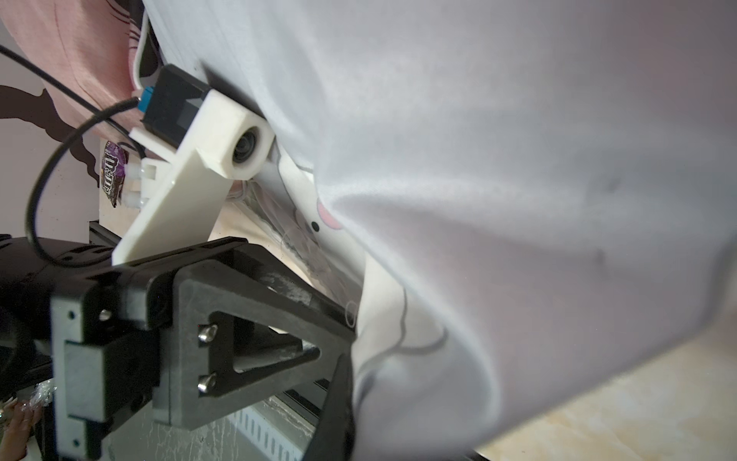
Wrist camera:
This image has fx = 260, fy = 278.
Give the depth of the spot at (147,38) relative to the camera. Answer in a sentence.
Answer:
In camera coordinates, the spot at (147,38) has a depth of 17.8 cm.
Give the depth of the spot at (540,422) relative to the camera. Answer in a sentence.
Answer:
In camera coordinates, the spot at (540,422) has a depth of 15.3 cm.
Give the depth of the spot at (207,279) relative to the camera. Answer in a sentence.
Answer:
In camera coordinates, the spot at (207,279) has a depth of 10.1 cm.
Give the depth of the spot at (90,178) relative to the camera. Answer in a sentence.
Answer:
In camera coordinates, the spot at (90,178) has a depth of 57.1 cm.
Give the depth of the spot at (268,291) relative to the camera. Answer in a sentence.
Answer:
In camera coordinates, the spot at (268,291) has a depth of 11.0 cm.
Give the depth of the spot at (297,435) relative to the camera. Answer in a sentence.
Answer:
In camera coordinates, the spot at (297,435) has a depth of 25.5 cm.
